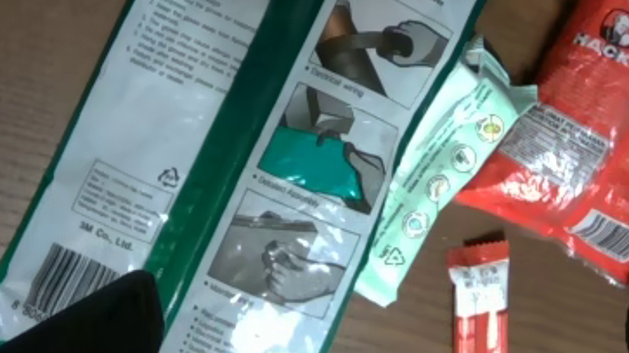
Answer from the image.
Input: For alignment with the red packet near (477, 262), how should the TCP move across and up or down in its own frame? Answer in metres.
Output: 0.045 metres to the right; 0.125 metres down.
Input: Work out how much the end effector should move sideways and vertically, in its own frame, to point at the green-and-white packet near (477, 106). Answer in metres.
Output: 0.040 metres to the right; 0.040 metres down.
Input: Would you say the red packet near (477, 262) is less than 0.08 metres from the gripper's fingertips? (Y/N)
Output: N.
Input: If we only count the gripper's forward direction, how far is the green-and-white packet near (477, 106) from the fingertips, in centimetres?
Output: 15.9 centimetres.
